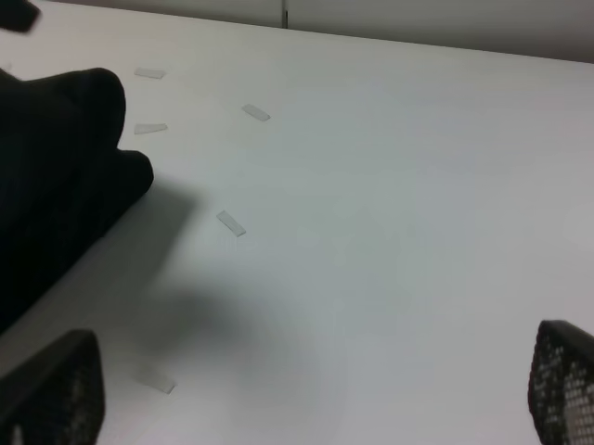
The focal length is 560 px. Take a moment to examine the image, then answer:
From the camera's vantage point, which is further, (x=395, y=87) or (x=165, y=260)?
(x=395, y=87)

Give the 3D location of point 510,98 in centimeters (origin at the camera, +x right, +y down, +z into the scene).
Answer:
(22.4, -13.2, 60.7)

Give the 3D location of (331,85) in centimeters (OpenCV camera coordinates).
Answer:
(3.5, -14.9, 61.3)

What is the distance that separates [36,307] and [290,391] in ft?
0.633

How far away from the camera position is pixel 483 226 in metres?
0.487

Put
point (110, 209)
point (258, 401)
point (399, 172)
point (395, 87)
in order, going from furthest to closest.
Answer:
point (395, 87) → point (399, 172) → point (110, 209) → point (258, 401)

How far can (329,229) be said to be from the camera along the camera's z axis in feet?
1.571

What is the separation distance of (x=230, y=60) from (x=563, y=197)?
0.375 m

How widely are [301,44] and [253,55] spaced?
0.060 metres

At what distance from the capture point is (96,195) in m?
0.423

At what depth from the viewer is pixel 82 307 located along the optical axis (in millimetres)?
419

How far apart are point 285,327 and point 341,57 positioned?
36.1 cm

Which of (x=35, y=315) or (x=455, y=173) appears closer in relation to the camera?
(x=35, y=315)

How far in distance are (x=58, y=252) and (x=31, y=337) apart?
0.203 feet

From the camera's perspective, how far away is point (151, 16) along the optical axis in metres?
0.694

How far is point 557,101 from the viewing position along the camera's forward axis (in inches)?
23.90

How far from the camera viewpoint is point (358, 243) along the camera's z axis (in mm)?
470

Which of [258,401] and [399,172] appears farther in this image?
[399,172]

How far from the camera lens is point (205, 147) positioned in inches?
21.29

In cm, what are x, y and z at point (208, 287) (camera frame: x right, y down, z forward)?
(-7.0, 5.0, 43.5)

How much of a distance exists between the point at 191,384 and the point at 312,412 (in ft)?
0.272

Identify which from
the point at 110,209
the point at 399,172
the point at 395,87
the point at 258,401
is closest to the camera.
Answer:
the point at 258,401

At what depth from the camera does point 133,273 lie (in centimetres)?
44.0
